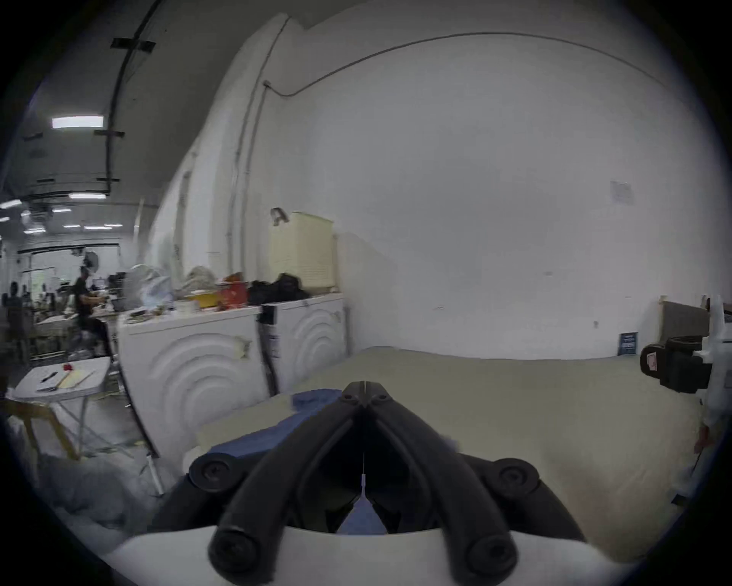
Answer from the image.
What's the distance to the surface at x=396, y=219 from the camera position?
Answer: 4.3 ft
Report the depth value at the surface at x=527, y=140.
Answer: 2.8 ft
Let me know the depth of the surface at x=239, y=209.
Answer: 5.1 ft
Depth estimate for the surface at x=220, y=173, please.
Answer: 4.4 ft
